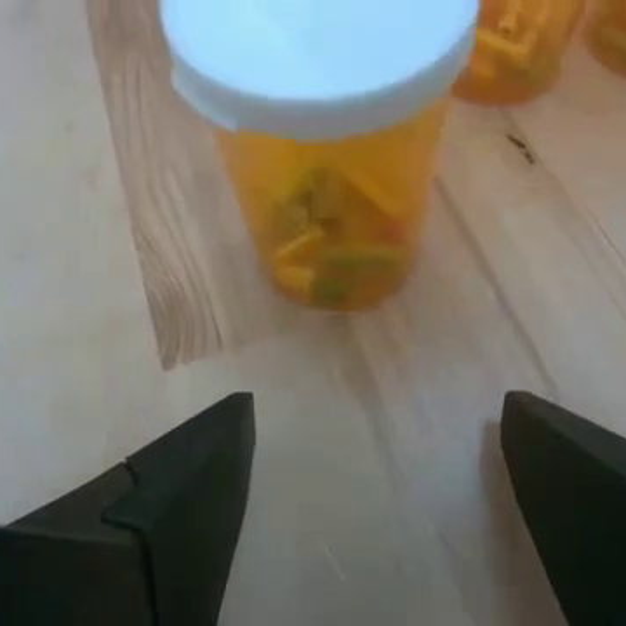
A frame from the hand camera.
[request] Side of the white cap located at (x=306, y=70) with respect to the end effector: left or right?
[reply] left
